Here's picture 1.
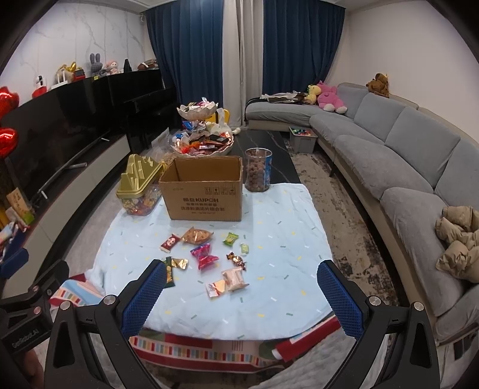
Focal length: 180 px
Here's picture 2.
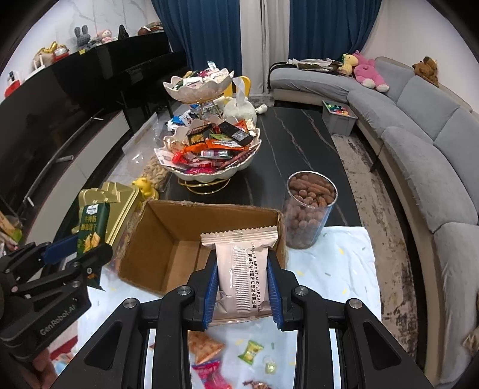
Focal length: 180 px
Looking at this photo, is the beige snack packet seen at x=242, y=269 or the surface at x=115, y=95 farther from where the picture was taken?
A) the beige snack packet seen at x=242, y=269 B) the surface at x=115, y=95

B) the surface at x=115, y=95

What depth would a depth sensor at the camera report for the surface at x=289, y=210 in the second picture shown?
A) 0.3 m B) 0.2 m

A) 0.3 m

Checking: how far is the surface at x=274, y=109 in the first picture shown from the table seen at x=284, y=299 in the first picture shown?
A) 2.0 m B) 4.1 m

A) 2.0 m

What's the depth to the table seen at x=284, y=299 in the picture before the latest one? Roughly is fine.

0.4 m.

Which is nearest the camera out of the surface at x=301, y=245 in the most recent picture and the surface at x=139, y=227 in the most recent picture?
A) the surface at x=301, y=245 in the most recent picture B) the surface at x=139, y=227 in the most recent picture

B) the surface at x=139, y=227 in the most recent picture

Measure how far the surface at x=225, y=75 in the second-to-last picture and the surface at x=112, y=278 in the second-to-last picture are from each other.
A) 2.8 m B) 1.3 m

A) 2.8 m

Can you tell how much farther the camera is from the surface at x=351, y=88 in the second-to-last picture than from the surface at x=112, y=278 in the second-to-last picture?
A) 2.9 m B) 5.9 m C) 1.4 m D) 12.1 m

C) 1.4 m

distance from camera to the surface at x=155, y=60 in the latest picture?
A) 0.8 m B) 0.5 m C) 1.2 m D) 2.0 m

C) 1.2 m

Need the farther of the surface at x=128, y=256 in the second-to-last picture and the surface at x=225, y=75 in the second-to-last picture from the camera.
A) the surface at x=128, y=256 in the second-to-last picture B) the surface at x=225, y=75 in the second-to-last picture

B) the surface at x=225, y=75 in the second-to-last picture

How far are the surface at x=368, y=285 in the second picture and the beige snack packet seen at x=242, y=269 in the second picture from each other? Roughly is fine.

0.4 m.

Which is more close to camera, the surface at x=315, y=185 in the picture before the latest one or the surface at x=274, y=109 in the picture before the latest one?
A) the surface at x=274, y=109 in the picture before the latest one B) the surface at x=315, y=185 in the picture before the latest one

B) the surface at x=315, y=185 in the picture before the latest one

